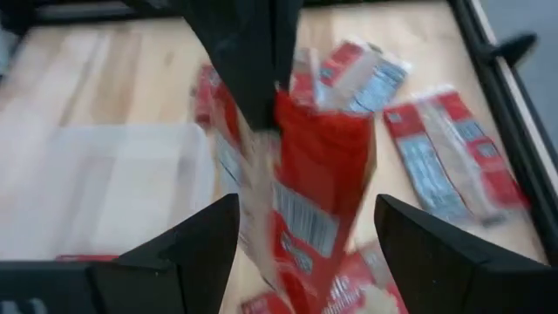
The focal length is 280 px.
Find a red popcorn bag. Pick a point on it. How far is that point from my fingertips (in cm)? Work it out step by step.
Where the fingertips would meet: at (307, 206), depth ≈ 10.9 cm
Red popcorn bag: at (462, 179), depth ≈ 30.0 cm
Forward = object depth − fingertip depth = 30.0 − 10.9 = 19.1 cm
Right of the fingertips ≈ 18.4 cm
Down from the fingertips ≈ 0.4 cm
Total distance = √(forward² + right² + down²) = √(19.1² + 18.4² + 0.4²) = 26.5 cm
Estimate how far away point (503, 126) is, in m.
0.328
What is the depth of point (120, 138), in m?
0.377
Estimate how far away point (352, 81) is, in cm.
38.6
